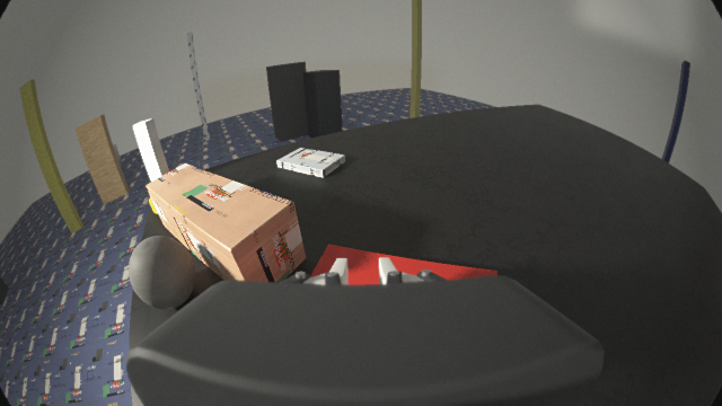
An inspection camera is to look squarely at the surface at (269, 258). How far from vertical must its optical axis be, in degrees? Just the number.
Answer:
90
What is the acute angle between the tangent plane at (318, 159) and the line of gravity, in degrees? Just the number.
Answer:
90
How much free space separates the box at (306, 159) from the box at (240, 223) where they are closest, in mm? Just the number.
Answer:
143
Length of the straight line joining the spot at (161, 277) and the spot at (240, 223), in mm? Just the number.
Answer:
82
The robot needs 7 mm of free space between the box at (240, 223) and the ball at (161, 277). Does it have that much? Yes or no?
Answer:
Yes
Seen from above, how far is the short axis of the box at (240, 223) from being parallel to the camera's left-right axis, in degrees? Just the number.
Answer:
60
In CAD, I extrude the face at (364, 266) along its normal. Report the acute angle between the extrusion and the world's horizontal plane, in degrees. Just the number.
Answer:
90
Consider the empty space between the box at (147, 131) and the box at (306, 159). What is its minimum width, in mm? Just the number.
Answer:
209
